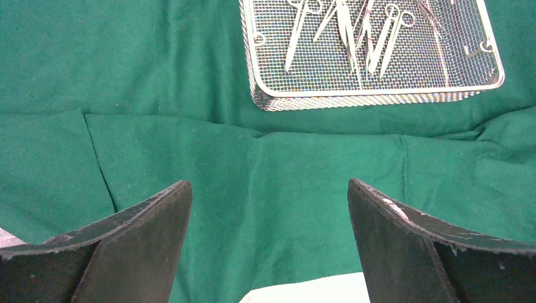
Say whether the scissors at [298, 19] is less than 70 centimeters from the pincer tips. yes
